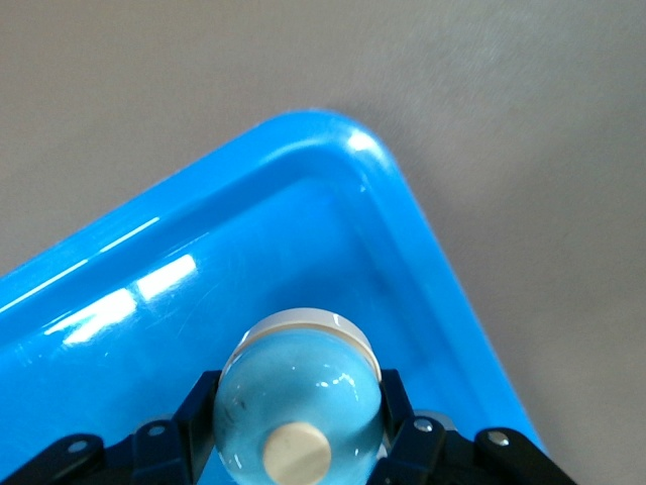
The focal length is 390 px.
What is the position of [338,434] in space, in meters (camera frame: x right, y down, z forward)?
(0.004, 0.058, 0.117)

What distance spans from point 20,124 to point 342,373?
0.617ft

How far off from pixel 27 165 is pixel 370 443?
197 millimetres

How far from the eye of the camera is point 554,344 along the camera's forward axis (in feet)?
0.618

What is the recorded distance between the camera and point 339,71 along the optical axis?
0.573 feet

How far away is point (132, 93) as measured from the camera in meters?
0.179

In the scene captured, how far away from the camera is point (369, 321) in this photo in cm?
18.4

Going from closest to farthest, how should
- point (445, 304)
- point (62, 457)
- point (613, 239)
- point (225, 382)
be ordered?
1. point (62, 457)
2. point (225, 382)
3. point (445, 304)
4. point (613, 239)

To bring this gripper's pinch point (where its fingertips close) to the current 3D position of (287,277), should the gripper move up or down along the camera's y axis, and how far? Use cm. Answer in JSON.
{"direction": "up", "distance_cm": 4.4}

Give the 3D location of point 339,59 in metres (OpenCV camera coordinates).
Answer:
(0.006, -0.083, 0.174)

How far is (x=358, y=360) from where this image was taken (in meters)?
0.129

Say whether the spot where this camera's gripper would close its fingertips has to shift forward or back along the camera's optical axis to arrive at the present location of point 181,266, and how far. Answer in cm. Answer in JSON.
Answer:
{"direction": "forward", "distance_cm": 1.9}

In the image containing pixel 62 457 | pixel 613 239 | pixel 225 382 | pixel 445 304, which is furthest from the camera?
pixel 613 239

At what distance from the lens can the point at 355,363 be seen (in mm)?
127

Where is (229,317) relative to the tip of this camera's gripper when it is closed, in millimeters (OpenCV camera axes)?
(-35, -25, 22)

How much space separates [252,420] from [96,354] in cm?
11.7

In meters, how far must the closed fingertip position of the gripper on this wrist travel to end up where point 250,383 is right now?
0.048

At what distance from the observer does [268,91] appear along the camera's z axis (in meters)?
0.177

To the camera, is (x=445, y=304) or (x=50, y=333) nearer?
(x=445, y=304)

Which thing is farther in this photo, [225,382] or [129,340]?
[129,340]

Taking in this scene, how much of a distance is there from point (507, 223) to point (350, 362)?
0.347ft

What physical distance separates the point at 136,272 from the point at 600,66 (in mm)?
229

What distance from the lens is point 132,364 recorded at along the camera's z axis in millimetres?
190

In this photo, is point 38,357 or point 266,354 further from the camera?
point 38,357

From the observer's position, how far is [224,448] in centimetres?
12.2

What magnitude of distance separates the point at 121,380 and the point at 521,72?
0.778 ft

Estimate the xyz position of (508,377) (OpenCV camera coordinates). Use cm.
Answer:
(9.0, 6.6, 19.1)
